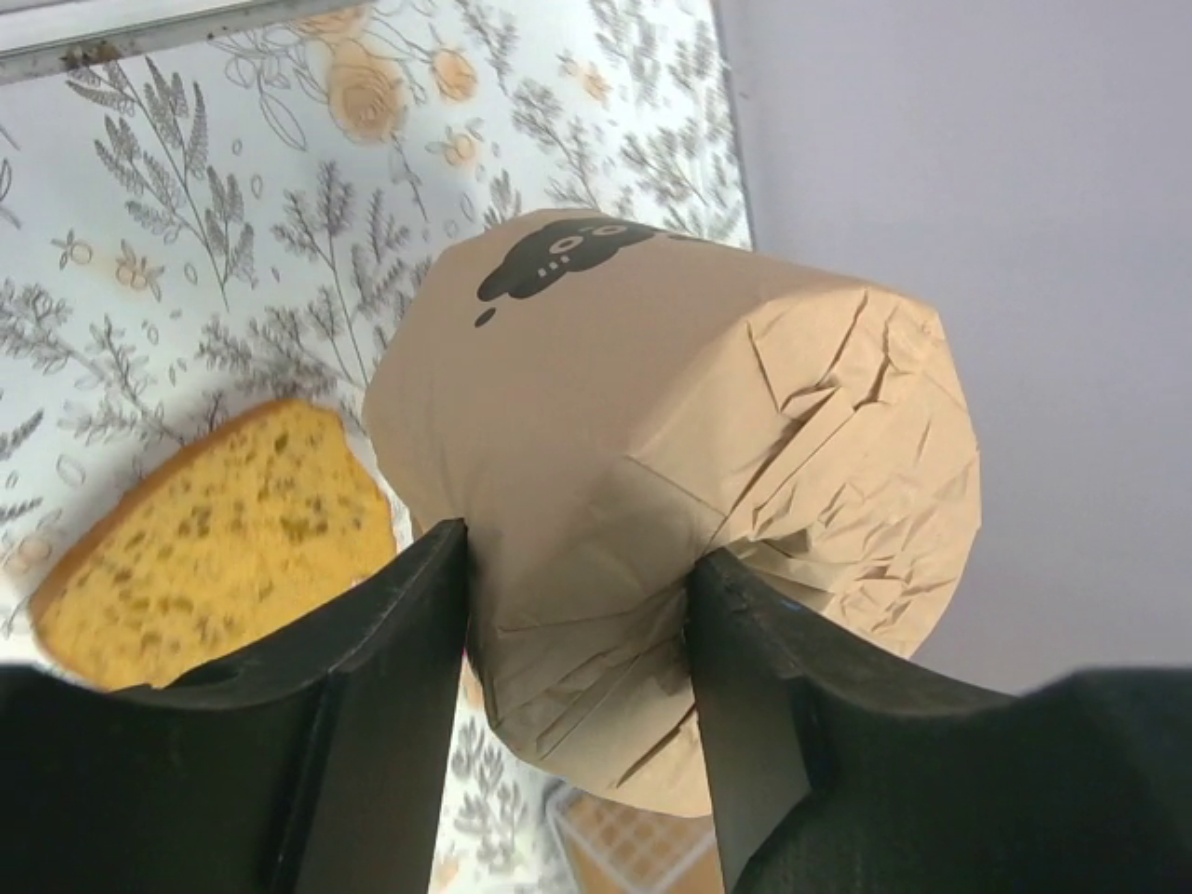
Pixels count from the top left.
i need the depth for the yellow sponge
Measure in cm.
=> 24.7
